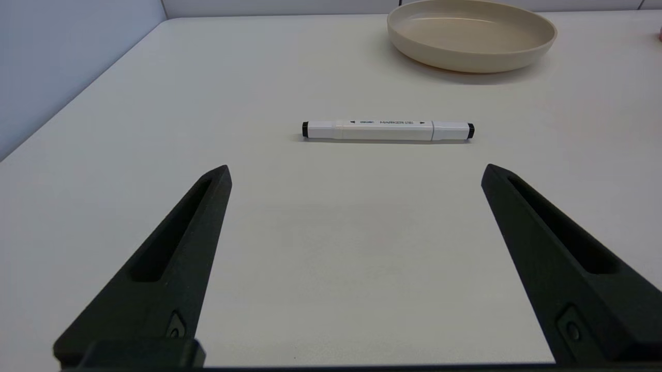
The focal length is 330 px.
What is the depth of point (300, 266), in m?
0.209
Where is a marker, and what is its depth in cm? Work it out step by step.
Pixel: (336, 129)
Edges: (302, 129), (474, 131)
Size in pixels = sqrt((474 - 302)^2 + (131 - 129)^2) = 172 px
True size ≈ 15.2 cm
Distance from the camera = focal length * true size / size in pixels = 330 * 15.2 / 172 = 29.2 cm
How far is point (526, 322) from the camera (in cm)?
17.9
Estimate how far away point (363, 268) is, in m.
0.207
